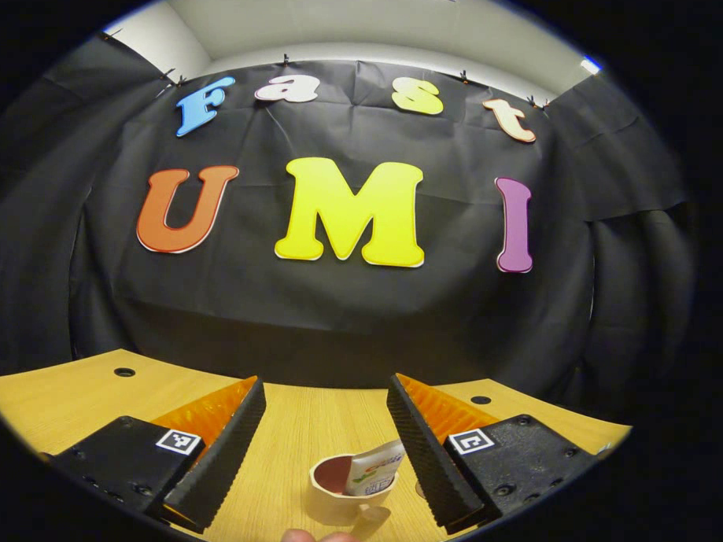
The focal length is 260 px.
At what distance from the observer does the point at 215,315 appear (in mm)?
489

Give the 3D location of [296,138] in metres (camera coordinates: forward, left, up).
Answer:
(0.578, 0.162, 0.412)

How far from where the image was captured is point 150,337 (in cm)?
44.3

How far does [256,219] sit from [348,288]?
280 mm

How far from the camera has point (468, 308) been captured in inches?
23.48

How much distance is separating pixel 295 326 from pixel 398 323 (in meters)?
0.232

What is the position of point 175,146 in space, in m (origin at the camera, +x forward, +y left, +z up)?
(0.513, 0.543, 0.440)

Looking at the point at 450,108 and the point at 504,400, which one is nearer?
the point at 504,400

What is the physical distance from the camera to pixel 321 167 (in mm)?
573

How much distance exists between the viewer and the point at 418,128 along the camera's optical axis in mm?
624

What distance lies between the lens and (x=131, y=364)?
1.184ft

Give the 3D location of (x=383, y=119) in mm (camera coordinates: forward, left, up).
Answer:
(614, -80, 505)

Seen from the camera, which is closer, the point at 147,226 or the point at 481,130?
the point at 147,226

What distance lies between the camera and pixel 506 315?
613 mm

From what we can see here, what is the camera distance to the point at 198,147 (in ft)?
1.741

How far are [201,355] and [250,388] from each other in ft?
1.631

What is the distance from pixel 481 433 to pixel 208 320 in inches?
22.67

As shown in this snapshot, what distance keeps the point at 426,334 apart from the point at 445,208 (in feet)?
1.182

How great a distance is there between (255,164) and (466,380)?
34.55 inches

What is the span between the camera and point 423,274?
1.909 ft

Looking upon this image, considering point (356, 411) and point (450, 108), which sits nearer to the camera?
point (356, 411)
